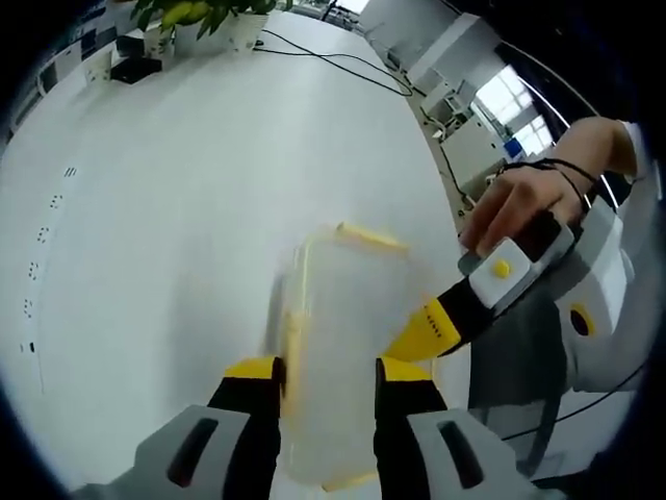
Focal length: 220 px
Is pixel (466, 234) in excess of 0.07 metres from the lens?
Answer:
yes
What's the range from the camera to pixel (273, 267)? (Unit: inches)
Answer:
7.6 inches
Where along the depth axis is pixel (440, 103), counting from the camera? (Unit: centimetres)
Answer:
230.2 centimetres
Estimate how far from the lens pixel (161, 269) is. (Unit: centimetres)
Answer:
14.7 centimetres
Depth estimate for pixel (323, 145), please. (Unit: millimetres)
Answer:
275 millimetres
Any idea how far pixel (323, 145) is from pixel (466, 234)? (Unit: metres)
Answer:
0.234 metres
